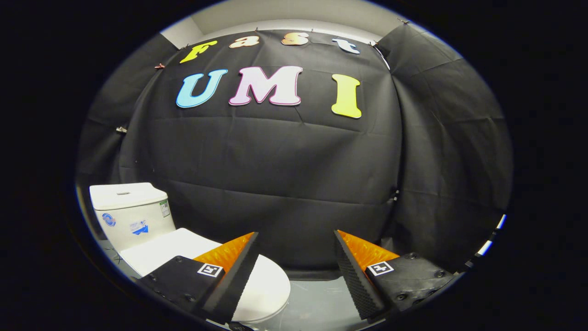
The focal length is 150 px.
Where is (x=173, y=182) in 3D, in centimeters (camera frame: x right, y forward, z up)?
(-67.1, 60.5, -6.6)

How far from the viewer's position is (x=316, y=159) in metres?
0.682

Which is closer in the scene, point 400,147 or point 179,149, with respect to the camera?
point 179,149

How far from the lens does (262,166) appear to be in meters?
0.661

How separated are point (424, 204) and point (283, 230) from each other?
70.2 centimetres

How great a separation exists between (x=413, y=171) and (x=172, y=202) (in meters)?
1.308

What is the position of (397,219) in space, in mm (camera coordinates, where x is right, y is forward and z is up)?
(540, 654, -297)

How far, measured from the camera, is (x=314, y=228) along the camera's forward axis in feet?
2.261

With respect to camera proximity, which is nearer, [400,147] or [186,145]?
[186,145]

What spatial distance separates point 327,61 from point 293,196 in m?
0.922

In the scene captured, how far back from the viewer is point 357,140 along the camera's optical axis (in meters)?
0.694

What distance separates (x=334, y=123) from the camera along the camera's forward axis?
0.685 meters

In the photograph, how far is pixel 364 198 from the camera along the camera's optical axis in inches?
27.70

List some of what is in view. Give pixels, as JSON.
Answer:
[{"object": "toilet lid", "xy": [266, 285]}, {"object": "white tank", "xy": [131, 211]}]

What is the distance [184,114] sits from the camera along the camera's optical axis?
608mm

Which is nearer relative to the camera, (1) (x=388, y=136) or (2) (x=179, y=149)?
(2) (x=179, y=149)

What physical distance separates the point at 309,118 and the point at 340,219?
1.926ft

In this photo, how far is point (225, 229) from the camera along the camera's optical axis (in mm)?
648
